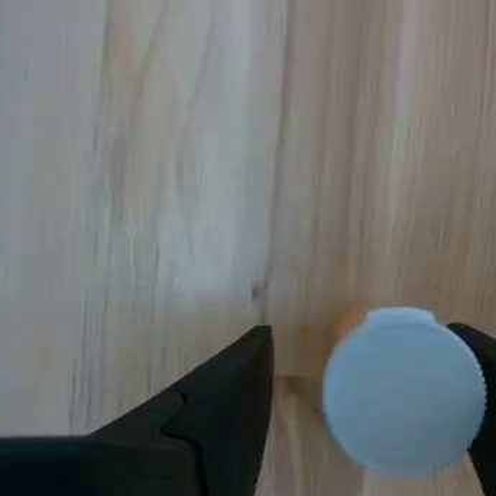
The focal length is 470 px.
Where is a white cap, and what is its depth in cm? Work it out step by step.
Location: (402, 376)
Endpoints: (404, 308), (404, 476)
Span in pixels = 476 - 308 = 168 px
Real span ≈ 2.7 cm
Depth = focal length · real span / span in pixels = 470 · 2.7 / 168 = 7.6 cm
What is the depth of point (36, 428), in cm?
13.8
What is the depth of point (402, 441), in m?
0.075
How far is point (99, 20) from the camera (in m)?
0.140
